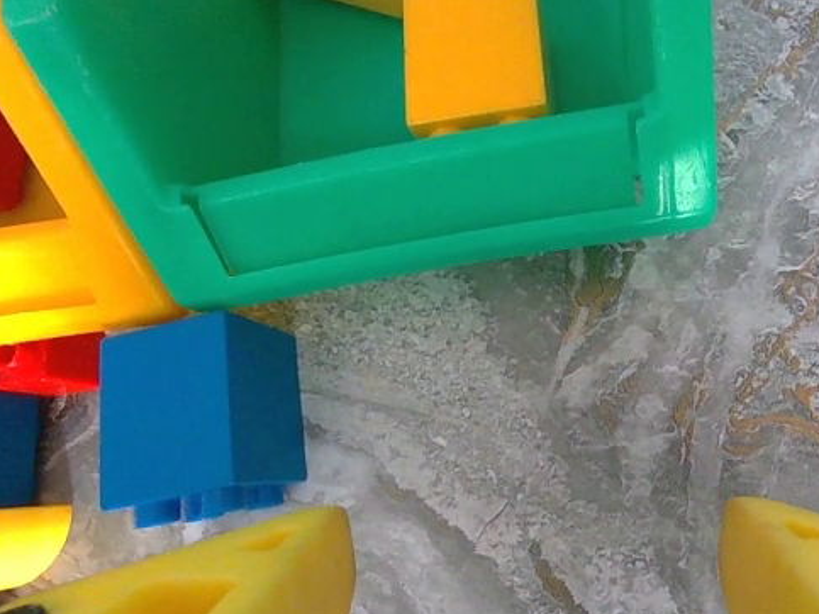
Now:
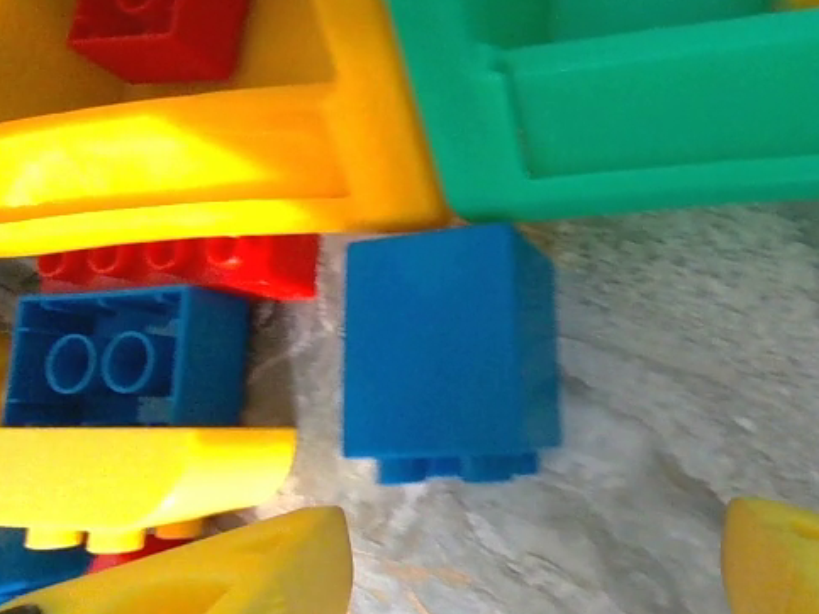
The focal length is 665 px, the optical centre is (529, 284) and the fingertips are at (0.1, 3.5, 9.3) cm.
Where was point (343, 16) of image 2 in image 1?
[59, 172]
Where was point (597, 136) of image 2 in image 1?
[272, 241]
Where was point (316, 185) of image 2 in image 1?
[67, 297]
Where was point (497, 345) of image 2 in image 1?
[217, 404]
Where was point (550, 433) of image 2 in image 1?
[295, 470]
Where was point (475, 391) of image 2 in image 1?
[203, 440]
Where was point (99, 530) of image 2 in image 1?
out of view
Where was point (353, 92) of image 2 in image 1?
[81, 225]
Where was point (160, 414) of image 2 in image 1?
out of view
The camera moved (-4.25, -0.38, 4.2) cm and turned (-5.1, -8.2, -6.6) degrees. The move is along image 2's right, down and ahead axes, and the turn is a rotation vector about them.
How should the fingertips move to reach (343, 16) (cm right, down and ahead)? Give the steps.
Match in image 1: (59, 172)
Lens distortion: small
With the camera's turn undone = (59, 172) rotated by (5.1, 8.2, 6.6) degrees = (199, 77)
Disparity in x = 199 − 343 = -144 px
Pixels from centre = 199 − 529 = -330 px
Depth = (focal length × move right − pixels from centre × move ahead) / disparity = (665 × (-4.25) − (-330) × 4.2) / (-144) = (-2826.25 − (-1386)) / (-144) = -1440.25 / (-144) = 10.0 cm
Right of the camera = (x − centre x) × depth / focal length = (343 − 529) × 10.0 / 665 = -2.8 cm
Down from the camera = (y − centre y) × depth / focal length = (16 − 284) × 10.0 / 665 = -4.0 cm
From the fingertips = (right, down, depth) − fingertips = (-2.8, -4.0, 10.0) − (0.1, 3.5, 9.3) = (-2.9, -7.5, 0.7) cm
Would closing now pinch that exact spot? no
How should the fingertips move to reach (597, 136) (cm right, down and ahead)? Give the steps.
Match in image 1: (272, 241)
Lens distortion: small
With the camera's turn undone = (272, 241) rotated by (5.1, 8.2, 6.6) degrees = (384, 161)
Disparity in x = 384 − 597 = -213 px
Pixels from centre = 384 − 529 = -145 px
Depth = (focal length × move right − pixels from centre × move ahead) / disparity = (665 × (-4.25) − (-145) × 4.2) / (-213) = (-2826.25 − (-609)) / (-213) = -2217.25 / (-213) = 10.4 cm
Right of the camera = (x − centre x) × depth / focal length = (597 − 529) × 10.4 / 665 = 1.1 cm
Down from the camera = (y − centre y) × depth / focal length = (136 − 284) × 10.4 / 665 = -2.3 cm
From the fingertips = (right, down, depth) − fingertips = (1.1, -2.3, 10.4) − (0.1, 3.5, 9.3) = (1.0, -5.8, 1.1) cm
Would closing now pinch that exact spot? no
